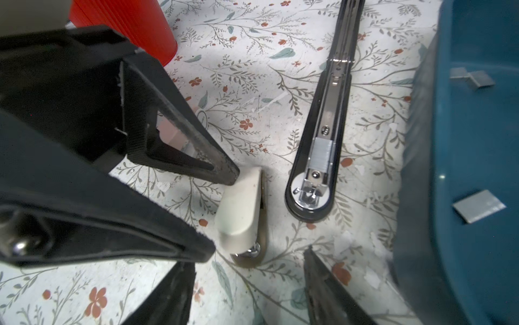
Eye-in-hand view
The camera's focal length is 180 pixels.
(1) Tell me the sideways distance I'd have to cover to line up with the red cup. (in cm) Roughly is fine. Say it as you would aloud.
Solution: fourteen centimetres to the left
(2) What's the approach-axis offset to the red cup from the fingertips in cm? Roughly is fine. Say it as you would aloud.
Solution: twenty-one centimetres
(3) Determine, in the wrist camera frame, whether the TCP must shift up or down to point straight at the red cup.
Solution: up
